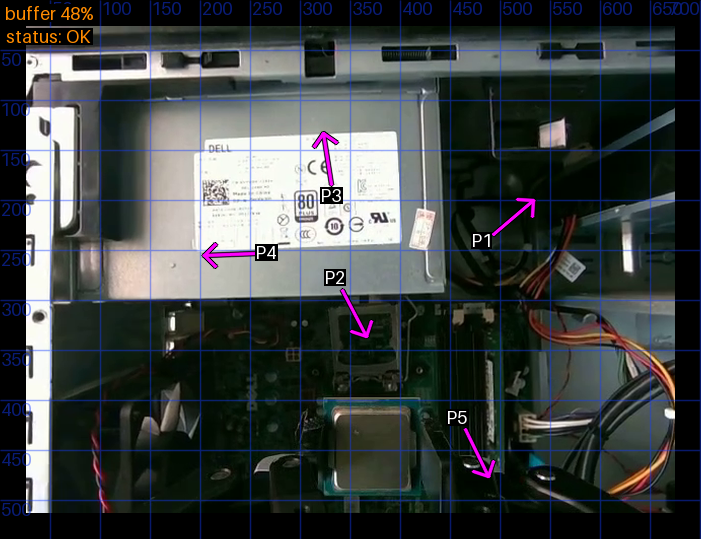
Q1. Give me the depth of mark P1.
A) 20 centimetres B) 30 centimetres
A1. B

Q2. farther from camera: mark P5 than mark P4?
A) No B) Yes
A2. A

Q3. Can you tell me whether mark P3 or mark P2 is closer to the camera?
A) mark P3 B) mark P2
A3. A

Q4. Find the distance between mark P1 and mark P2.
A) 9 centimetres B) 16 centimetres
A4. B

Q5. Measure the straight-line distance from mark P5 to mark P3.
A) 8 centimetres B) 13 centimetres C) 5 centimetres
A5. B

